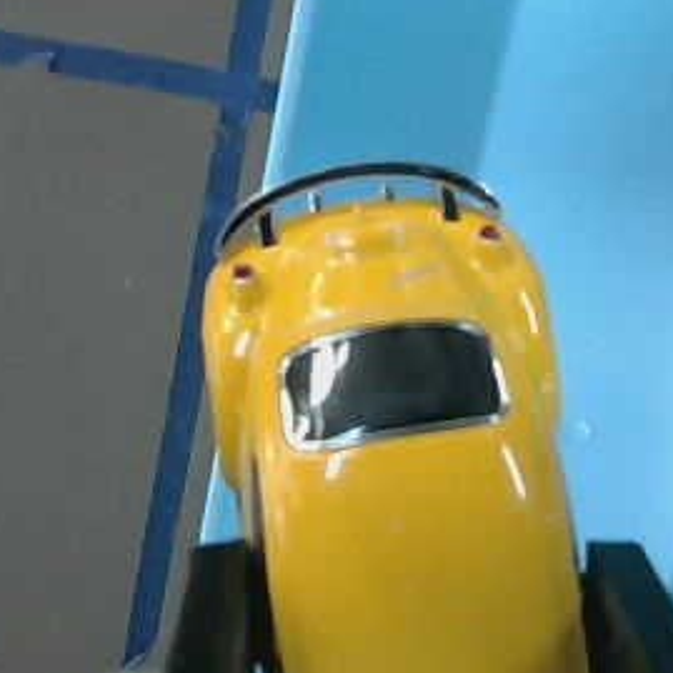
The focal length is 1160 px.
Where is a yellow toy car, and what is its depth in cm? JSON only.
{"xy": [379, 344], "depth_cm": 14.0}
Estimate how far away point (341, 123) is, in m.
0.356
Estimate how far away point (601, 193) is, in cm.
36.9
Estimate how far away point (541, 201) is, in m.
0.368
